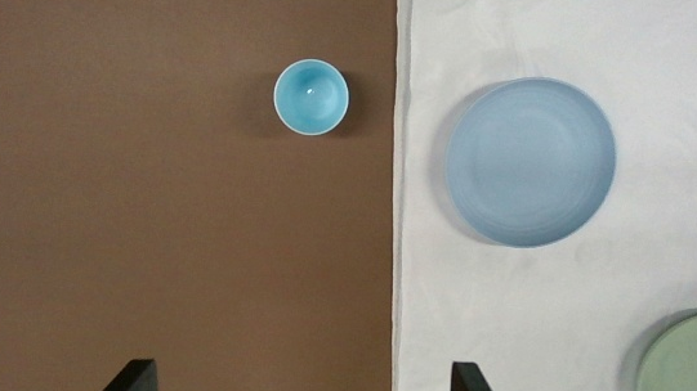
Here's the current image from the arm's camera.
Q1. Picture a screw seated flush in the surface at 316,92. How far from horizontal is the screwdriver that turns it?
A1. 84 degrees

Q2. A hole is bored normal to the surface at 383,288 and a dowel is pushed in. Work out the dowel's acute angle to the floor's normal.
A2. 0 degrees

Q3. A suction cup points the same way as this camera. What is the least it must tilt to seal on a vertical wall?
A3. 80 degrees

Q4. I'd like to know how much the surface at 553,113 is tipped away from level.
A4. 1 degree

